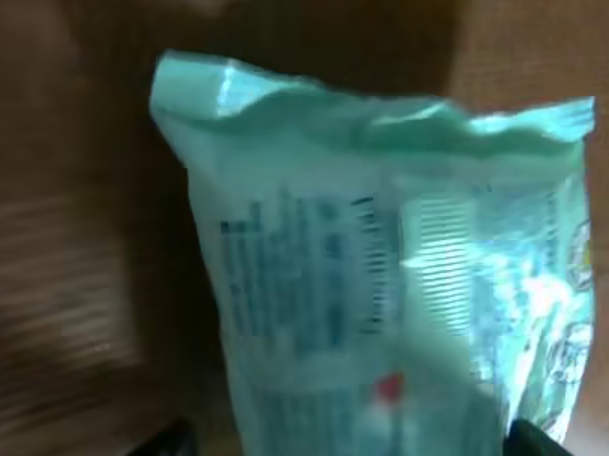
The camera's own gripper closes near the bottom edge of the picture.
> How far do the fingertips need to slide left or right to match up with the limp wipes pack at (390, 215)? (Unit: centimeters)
right by 0.7 cm
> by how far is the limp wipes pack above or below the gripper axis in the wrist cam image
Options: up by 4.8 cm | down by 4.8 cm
up by 4.8 cm
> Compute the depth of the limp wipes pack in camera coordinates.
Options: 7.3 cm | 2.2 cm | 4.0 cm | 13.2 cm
7.3 cm
